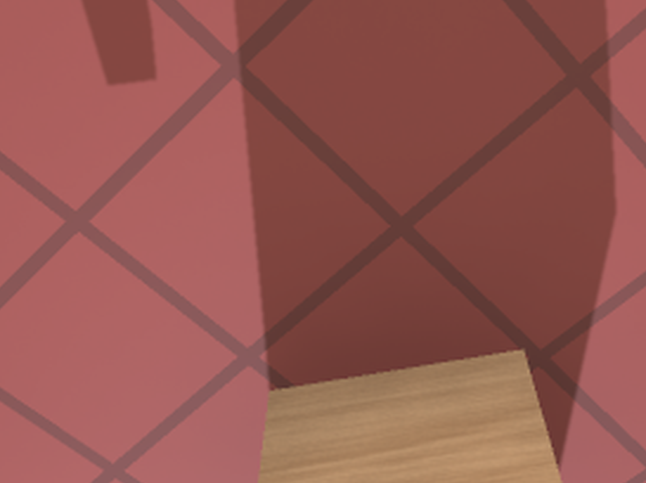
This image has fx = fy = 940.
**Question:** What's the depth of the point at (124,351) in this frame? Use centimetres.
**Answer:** About 16 centimetres.

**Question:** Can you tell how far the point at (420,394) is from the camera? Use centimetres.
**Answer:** Roughly 15 centimetres from the viewpoint.

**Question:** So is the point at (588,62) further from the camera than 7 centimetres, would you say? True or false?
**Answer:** true

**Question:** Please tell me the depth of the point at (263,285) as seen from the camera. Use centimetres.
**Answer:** I'd estimate 15 centimetres.

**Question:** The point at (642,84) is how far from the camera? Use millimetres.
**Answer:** Roughly 137 millimetres from the viewpoint.

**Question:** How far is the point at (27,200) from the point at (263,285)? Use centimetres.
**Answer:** Roughly 4 centimetres.

